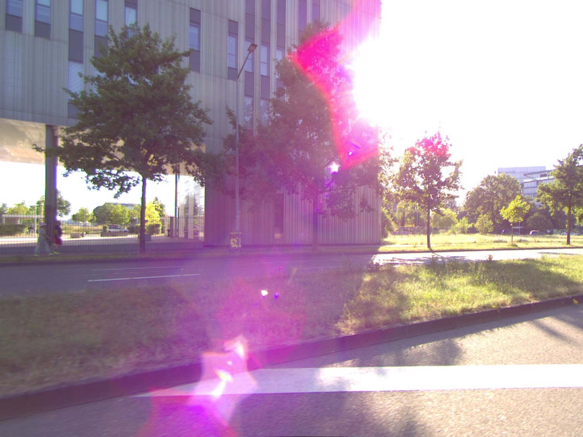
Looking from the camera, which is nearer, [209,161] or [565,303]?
[565,303]

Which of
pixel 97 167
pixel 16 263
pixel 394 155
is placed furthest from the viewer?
pixel 394 155

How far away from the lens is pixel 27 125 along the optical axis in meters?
22.6

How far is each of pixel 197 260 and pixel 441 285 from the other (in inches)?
431

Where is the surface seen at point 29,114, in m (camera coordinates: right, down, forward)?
(-14.89, -5.68, 21.26)

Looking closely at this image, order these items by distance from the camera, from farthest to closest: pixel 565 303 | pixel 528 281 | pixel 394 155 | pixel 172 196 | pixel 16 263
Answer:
pixel 172 196 → pixel 394 155 → pixel 16 263 → pixel 528 281 → pixel 565 303

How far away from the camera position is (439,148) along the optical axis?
26.2 meters

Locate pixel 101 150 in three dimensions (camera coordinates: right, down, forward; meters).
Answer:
(-8.45, -2.93, 16.51)

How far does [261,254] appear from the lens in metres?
18.9

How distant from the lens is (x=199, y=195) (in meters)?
26.4

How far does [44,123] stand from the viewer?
2199 cm

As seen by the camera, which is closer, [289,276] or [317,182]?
[289,276]

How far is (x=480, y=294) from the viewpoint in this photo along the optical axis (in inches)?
240

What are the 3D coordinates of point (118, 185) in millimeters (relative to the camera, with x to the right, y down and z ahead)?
(-7879, -1429, 16883)

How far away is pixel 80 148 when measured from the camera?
53.9 feet

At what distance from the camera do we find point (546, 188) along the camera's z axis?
3658 cm

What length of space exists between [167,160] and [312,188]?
27.3 ft

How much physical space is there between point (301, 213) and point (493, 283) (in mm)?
22679

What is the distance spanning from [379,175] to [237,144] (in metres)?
8.94

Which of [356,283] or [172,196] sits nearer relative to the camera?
[356,283]

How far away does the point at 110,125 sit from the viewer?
16.0 m

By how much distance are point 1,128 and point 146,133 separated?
1504cm

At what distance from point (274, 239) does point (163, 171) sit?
12187 mm
